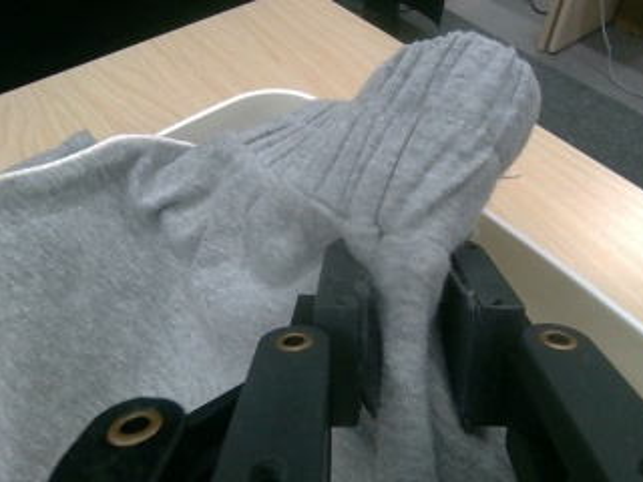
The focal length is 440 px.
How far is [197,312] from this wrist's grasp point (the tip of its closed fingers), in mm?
87

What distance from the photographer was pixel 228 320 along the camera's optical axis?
0.154 meters

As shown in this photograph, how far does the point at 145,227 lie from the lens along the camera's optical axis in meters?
0.177

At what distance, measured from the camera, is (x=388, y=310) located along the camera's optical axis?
0.269 feet

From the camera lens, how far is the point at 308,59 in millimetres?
433

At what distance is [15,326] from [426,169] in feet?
0.431

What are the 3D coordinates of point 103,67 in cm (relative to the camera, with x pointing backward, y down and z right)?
(-45.0, -17.2, -21.4)

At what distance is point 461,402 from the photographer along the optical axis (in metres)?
0.077

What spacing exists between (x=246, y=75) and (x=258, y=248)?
1.034ft

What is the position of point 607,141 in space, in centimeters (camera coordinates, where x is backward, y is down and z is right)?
(-124.5, -30.2, 86.7)

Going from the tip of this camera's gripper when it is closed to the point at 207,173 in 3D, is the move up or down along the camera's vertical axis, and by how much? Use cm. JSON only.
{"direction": "up", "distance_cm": 3.3}

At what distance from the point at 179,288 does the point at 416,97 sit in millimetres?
116

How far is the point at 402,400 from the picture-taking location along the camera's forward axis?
7.6cm

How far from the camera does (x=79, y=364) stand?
0.480 ft

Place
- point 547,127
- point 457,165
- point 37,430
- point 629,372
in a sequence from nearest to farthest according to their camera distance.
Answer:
point 457,165
point 37,430
point 629,372
point 547,127

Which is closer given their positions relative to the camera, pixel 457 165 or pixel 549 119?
pixel 457 165

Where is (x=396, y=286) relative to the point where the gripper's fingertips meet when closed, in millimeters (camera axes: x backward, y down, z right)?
(29, 2, -4)

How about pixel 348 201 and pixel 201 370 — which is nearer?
pixel 348 201

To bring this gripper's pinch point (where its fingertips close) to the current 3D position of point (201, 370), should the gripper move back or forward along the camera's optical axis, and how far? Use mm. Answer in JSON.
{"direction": "forward", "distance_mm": 48}

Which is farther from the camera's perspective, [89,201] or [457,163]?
[89,201]

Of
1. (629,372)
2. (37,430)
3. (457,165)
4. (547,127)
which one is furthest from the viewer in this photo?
(547,127)

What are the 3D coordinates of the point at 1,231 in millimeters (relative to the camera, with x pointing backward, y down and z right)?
(-144, -3, -99)

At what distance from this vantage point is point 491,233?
183 millimetres

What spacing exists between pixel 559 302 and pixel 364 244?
120mm

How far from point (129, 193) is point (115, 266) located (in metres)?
0.029

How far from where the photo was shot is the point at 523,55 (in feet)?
5.033
